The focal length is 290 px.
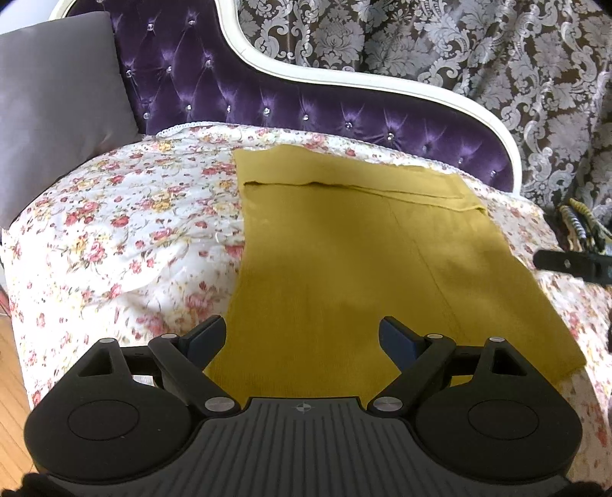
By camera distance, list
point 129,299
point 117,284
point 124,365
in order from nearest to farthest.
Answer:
point 124,365
point 129,299
point 117,284

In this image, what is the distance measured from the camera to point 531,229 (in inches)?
18.97

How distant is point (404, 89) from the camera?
541mm

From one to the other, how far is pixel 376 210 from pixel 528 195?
61.2 centimetres

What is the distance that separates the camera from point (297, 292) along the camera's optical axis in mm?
243

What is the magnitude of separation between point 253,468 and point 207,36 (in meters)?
0.745

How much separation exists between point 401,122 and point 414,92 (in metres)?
0.089

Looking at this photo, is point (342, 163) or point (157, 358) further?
point (342, 163)

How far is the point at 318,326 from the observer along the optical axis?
21.8 centimetres

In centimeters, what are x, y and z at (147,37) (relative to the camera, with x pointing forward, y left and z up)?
(43.7, 35.9, 50.3)

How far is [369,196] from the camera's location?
0.406 meters

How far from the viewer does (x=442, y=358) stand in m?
0.080

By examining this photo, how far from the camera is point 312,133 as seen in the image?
0.553m

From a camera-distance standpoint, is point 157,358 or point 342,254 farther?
point 342,254

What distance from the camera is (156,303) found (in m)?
0.209

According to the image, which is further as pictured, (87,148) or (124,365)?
(87,148)

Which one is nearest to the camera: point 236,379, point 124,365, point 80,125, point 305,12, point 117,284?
point 124,365

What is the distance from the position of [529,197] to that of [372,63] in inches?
22.68

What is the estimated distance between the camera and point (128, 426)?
0.149 feet

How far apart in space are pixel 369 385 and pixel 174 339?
5.49 inches

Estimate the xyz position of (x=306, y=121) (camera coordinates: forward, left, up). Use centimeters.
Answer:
(59.7, -0.8, 30.4)

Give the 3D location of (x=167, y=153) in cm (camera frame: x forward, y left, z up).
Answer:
(45.0, 24.4, 18.2)

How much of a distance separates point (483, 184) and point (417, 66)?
31.7 cm
